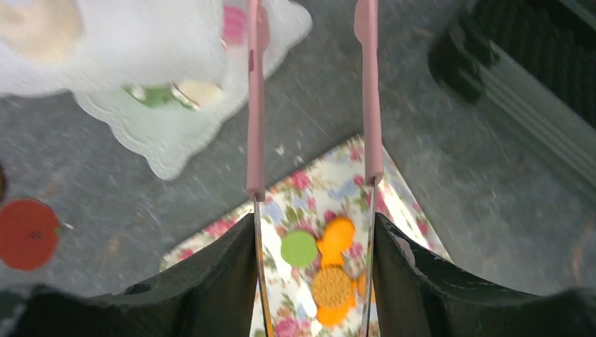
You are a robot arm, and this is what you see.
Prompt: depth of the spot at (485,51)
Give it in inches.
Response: About 8.3 in

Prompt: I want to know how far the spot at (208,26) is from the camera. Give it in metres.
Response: About 0.259 m

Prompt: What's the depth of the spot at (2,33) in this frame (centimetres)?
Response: About 25.8 cm

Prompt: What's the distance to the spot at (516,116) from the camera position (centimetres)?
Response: About 22.5 cm

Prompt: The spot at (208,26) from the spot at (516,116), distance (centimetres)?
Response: About 22.8 cm

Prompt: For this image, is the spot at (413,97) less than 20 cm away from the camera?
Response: No

